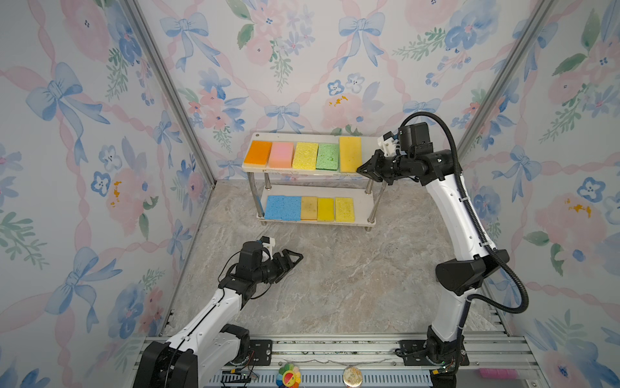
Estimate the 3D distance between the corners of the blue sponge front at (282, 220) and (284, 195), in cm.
12.3
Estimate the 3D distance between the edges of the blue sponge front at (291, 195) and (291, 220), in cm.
12.3
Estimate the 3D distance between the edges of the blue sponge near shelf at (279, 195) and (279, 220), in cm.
12.0
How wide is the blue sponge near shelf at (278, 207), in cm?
11.7
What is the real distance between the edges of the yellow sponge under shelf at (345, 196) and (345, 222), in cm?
12.6
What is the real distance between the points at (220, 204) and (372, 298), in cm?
78.5
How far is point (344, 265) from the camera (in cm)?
94.9
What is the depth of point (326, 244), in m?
1.006
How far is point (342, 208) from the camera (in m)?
1.024
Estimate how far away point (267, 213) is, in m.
1.007
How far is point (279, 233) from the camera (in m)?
1.044
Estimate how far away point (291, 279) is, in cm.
91.0
